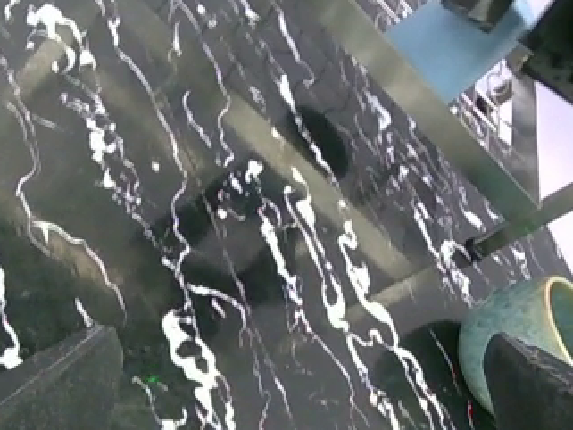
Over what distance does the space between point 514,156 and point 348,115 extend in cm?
18.6

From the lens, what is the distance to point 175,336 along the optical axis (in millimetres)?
355

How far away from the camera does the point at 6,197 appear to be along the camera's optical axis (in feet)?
1.071

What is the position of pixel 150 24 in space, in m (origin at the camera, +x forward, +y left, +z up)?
(0.464, 0.088, 0.124)

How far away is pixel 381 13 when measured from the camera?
28.48 inches

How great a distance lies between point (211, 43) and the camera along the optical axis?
0.500 meters

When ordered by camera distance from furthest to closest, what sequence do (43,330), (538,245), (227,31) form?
1. (538,245)
2. (227,31)
3. (43,330)

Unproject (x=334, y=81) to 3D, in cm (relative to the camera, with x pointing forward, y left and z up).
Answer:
(60.2, -4.2, 11.4)

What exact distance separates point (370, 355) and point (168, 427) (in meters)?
0.172

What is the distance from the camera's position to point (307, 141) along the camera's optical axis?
52.8 cm

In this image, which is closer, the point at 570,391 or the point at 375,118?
the point at 570,391

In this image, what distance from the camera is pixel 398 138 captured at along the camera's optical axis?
0.635 metres

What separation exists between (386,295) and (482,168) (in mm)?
143

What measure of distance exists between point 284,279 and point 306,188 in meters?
0.087

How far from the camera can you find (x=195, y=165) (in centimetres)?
42.8

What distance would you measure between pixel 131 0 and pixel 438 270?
0.312 metres

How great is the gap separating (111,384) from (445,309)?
1.437 ft

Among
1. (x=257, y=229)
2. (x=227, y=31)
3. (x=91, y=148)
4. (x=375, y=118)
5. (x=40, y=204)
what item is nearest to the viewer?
(x=40, y=204)

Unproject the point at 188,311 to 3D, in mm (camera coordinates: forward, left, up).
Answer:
(368, 52, -51)

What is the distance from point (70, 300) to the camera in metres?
0.323

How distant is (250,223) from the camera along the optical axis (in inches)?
17.19

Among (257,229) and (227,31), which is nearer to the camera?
(257,229)

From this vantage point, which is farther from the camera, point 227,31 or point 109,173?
point 227,31
